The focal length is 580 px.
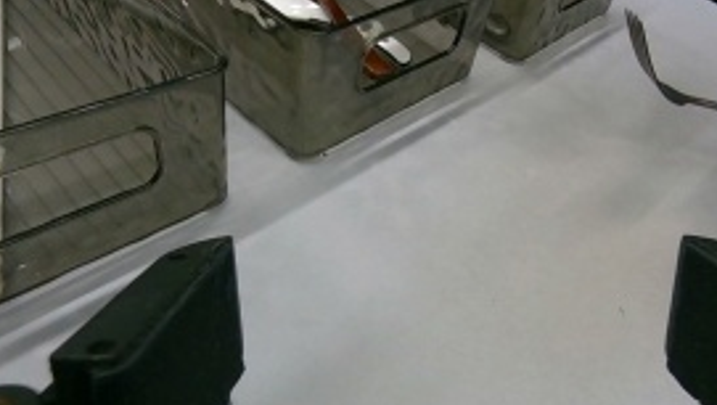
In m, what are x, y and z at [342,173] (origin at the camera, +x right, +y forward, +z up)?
(-0.008, 0.305, 0.015)

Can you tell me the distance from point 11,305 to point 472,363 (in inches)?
7.21

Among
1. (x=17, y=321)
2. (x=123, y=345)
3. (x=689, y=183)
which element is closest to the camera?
(x=123, y=345)

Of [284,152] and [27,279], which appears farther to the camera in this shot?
[284,152]

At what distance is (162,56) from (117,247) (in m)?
0.091

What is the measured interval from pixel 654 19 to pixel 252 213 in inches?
15.94

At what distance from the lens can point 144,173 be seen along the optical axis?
0.931 feet

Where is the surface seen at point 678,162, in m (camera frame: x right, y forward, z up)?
(0.204, 0.349, 0.026)

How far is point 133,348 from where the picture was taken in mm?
69

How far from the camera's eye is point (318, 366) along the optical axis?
22.8 centimetres

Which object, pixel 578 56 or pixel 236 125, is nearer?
pixel 236 125

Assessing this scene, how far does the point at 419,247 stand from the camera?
0.276m

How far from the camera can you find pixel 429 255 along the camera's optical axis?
0.274 metres

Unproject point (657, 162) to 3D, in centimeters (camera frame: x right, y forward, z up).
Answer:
(18.8, 34.7, 2.5)

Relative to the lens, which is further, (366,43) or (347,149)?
(347,149)

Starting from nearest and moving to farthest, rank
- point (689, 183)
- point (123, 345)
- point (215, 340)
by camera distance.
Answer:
point (123, 345) < point (215, 340) < point (689, 183)

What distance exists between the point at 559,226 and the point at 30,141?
23.8cm

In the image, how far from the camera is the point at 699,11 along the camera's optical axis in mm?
509

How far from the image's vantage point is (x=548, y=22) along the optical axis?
0.398 meters

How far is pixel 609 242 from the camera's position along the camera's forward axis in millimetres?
295

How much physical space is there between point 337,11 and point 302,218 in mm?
159

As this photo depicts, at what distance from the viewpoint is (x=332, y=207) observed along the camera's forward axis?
288mm

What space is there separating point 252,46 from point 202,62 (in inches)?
1.74
